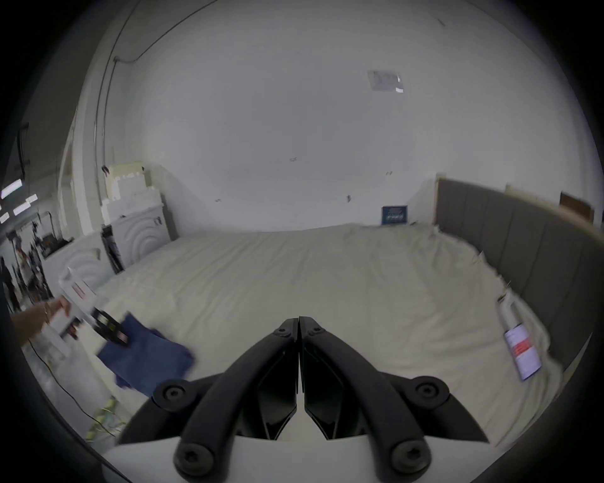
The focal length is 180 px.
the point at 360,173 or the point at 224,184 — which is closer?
the point at 360,173

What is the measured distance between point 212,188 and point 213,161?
0.701ft

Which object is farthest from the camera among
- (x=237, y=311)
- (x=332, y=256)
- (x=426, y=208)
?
(x=426, y=208)

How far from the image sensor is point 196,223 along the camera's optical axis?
140.6cm

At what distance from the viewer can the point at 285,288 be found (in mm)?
580

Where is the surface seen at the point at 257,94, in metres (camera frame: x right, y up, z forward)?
(-0.307, 1.003, 0.920)

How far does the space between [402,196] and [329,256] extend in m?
0.69

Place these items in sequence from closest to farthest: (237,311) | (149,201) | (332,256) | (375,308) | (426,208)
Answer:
(375,308), (237,311), (332,256), (426,208), (149,201)

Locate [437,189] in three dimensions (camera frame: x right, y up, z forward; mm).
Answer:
(833, 321, 866)

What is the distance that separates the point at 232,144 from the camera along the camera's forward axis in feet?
3.58

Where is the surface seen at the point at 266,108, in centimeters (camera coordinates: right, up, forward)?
(-23.5, 88.1, 95.8)

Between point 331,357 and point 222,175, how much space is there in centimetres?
139.4

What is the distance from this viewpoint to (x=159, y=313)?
0.46m

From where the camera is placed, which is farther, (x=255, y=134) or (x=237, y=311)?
(x=255, y=134)

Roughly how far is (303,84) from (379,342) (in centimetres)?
135.0

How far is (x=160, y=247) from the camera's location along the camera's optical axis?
3.732 ft

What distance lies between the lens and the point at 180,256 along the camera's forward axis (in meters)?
0.93

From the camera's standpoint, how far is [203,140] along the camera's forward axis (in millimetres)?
1105

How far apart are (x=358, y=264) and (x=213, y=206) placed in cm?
119.5

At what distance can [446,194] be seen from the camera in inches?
30.15

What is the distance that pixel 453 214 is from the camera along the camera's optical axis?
2.304ft

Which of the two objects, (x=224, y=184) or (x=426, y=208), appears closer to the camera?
(x=426, y=208)

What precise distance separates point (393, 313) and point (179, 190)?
174.0 cm
